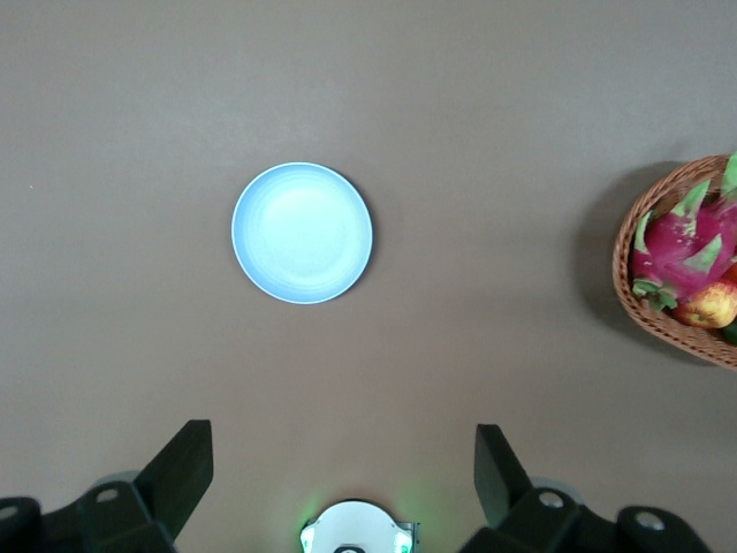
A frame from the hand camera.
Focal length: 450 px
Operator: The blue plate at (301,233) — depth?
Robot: 25.2 inches
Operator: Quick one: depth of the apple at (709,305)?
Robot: 21.7 inches
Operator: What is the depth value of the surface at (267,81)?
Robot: 23.7 inches
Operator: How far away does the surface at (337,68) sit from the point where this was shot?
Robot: 23.3 inches
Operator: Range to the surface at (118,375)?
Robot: 28.5 inches
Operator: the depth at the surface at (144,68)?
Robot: 23.9 inches
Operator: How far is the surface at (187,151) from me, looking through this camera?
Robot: 24.8 inches
